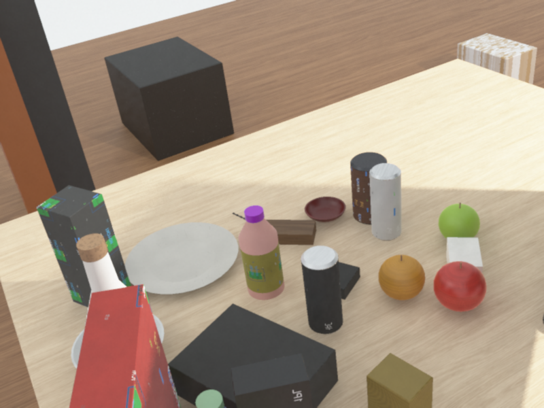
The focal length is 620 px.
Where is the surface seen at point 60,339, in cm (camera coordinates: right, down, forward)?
(-33.8, 21.7, 99.2)

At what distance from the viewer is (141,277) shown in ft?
3.554

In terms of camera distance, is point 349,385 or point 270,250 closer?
point 349,385

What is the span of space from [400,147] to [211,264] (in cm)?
53.6

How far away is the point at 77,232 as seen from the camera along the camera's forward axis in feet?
3.093

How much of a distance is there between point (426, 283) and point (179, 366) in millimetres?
421

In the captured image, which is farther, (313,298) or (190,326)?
(190,326)

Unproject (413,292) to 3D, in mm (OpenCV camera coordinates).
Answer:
(216, 134, 942)

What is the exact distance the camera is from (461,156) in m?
1.318

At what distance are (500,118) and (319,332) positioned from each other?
2.589 ft

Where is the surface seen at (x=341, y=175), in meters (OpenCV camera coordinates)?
(0.147, -0.060, 1.309)

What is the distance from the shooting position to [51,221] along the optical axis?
3.142 ft

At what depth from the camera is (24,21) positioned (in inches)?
81.48

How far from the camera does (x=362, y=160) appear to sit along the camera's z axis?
43.65 inches

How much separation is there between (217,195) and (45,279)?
1.240ft

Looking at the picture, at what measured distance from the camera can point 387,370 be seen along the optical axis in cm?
76.4

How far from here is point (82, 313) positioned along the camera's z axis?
40.93 inches

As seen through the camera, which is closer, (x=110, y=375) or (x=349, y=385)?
(x=110, y=375)

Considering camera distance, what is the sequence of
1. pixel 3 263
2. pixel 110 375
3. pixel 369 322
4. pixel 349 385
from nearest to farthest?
pixel 110 375 < pixel 349 385 < pixel 369 322 < pixel 3 263

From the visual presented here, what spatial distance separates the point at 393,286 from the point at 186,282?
1.155ft

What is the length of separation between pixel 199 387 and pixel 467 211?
0.537 meters

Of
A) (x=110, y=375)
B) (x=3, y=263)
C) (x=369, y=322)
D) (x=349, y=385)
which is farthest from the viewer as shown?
(x=3, y=263)

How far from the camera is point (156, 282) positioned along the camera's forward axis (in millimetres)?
1070
